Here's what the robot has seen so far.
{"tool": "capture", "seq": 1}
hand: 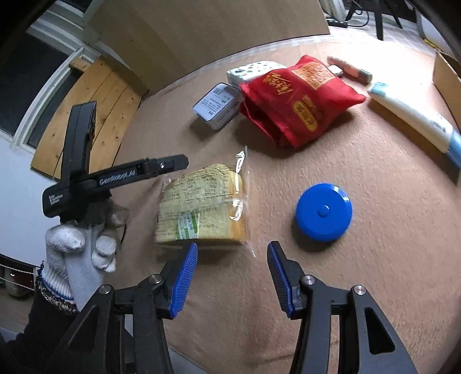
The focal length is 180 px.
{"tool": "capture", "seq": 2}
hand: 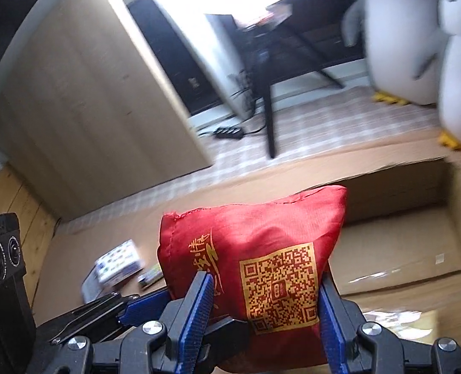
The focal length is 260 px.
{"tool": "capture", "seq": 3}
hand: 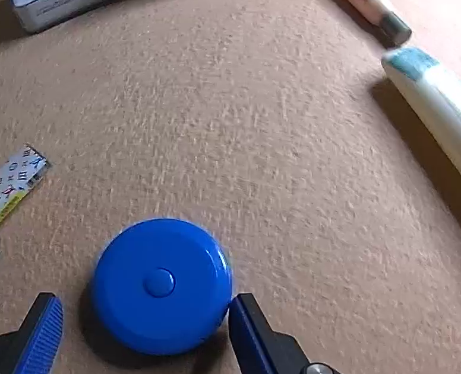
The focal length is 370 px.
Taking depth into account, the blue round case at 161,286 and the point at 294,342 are 0.048 m apart.
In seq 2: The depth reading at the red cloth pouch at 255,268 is 0.108 m.
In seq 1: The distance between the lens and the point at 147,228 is 0.271 m.
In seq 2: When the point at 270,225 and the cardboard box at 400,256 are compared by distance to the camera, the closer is the point at 270,225.
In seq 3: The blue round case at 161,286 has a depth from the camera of 0.116 m.
